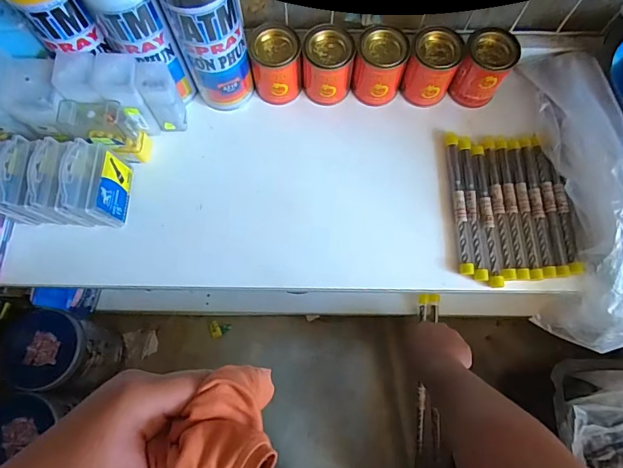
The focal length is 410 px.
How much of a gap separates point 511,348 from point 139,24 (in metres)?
0.764

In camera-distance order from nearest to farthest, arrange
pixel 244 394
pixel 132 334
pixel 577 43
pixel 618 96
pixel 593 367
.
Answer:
pixel 244 394 < pixel 618 96 < pixel 577 43 < pixel 593 367 < pixel 132 334

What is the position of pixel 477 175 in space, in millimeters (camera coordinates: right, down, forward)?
(183, -64, 453)

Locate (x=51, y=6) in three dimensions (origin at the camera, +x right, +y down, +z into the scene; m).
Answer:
(-0.222, -0.194, 0.352)

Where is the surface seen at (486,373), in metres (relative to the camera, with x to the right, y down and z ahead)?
(0.325, 0.258, 0.764)

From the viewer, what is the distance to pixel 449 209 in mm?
447

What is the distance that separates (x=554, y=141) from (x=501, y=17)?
0.164 metres

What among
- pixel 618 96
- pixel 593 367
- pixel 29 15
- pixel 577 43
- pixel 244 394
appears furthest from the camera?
pixel 593 367

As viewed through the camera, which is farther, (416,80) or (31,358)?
(31,358)

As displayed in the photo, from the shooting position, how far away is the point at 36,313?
1.972 ft

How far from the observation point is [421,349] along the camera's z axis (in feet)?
1.839

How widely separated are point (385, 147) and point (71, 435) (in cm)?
40.5

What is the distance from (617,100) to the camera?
1.405 ft

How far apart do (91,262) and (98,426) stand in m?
0.288

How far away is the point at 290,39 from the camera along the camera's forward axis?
1.444 ft

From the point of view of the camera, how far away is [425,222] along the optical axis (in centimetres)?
45.7

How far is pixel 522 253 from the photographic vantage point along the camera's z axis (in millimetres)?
429

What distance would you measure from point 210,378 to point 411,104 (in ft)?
1.274

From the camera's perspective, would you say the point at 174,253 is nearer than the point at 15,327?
Yes

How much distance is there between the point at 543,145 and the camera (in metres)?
0.452

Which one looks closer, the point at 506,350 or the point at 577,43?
the point at 577,43

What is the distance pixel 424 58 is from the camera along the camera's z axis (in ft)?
1.466

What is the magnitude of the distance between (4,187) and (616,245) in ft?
1.880
